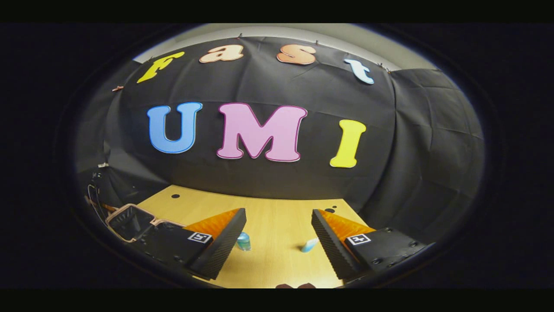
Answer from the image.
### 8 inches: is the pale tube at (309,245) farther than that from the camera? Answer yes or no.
Yes.

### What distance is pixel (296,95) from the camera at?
19.3 inches.

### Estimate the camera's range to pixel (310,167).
25.1 inches.

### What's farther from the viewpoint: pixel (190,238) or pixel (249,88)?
Pixel (249,88).

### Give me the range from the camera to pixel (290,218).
23.1 inches.

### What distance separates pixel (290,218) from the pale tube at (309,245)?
10.2 inches.

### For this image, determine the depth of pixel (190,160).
23.1 inches.

